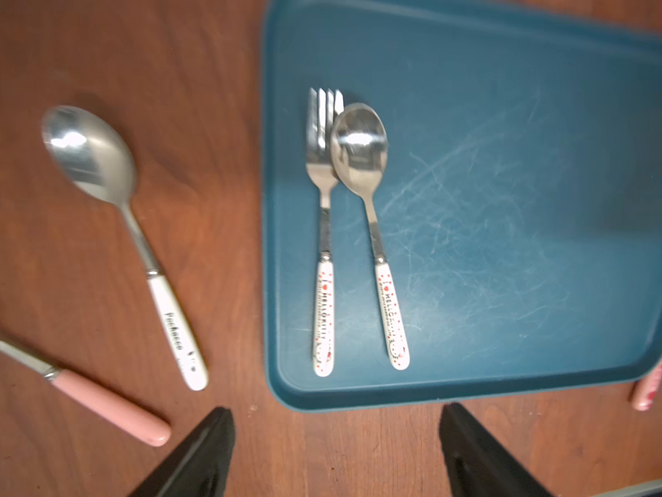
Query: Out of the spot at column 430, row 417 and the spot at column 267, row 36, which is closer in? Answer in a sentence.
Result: The spot at column 267, row 36 is nearer the lens.
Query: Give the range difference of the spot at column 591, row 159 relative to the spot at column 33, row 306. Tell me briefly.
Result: Around 1.4 in deeper.
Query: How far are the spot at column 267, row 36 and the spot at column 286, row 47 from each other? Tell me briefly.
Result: Approximately 0.4 in.
